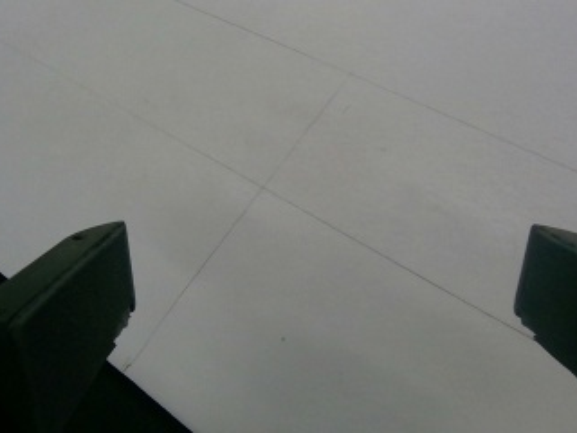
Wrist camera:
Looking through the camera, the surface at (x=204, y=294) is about 185 millimeters away.
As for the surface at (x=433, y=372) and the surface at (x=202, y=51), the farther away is the surface at (x=202, y=51).
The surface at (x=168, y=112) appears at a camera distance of 232 millimeters.
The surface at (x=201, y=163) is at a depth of 216 millimeters.
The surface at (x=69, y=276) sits 66 millimeters from the camera.
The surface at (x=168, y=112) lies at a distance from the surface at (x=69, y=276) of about 184 millimeters.
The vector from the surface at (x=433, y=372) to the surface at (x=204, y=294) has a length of 107 millimeters.
